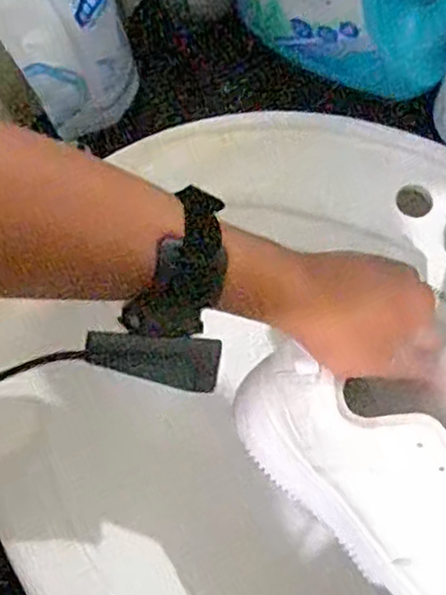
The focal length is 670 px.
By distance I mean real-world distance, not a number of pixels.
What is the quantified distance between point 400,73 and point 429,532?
339 millimetres

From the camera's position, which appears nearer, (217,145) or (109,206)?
(109,206)

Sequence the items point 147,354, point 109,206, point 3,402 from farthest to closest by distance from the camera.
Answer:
1. point 3,402
2. point 147,354
3. point 109,206

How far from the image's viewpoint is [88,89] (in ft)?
1.62

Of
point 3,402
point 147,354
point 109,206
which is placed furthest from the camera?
point 3,402

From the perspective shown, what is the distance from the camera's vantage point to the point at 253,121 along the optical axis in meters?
0.52

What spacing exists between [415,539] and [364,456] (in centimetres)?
5.3

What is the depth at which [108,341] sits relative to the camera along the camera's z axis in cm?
34.8

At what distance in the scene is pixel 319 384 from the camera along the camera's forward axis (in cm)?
38.5

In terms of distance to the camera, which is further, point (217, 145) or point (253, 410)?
point (217, 145)

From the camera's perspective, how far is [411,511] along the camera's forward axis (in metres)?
0.35

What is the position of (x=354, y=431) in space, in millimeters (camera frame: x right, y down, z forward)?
(73, 74, 361)

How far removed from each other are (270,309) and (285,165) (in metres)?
0.19

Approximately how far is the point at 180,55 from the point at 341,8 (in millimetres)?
145

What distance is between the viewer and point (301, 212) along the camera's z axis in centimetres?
50.9

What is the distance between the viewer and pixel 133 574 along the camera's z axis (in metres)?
0.46

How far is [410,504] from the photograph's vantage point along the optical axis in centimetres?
35.0

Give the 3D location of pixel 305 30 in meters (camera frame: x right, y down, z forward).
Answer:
(0.064, -0.204, 0.509)

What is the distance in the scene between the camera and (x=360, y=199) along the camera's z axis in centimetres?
50.6

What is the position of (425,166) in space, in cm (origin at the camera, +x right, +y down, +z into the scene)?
(15.7, -10.1, 50.2)

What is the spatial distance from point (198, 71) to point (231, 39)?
0.04 metres

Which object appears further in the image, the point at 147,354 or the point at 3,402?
the point at 3,402

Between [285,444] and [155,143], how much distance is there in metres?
0.26
